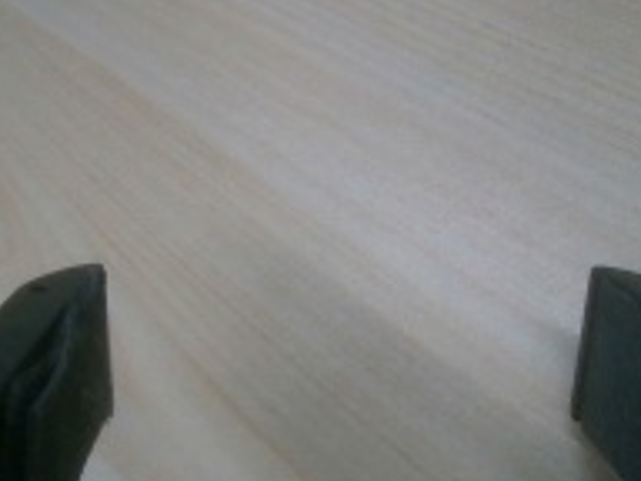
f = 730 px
Between pixel (542, 71) and pixel (549, 425), which is at greater depth?
Pixel (542, 71).
Can you see whether pixel (525, 409) or pixel (118, 389) is farther from the camera?
Pixel (118, 389).
distance from camera to pixel (308, 415)? A rough figure will do.
About 125 millimeters.
Depth estimate for pixel (579, 111), please. A rough figure will do.
About 134 millimeters.
Give an estimate of the distance between pixel (549, 425) and pixel (322, 185). A rough figure will do.
About 60 millimeters.
What distance separates pixel (322, 185) from the camera? A rough figure will do.
About 143 millimeters.
If you stretched a string from pixel (579, 111) straight to pixel (542, 71), how long would it be? A rough figure will do.
About 11 millimeters.
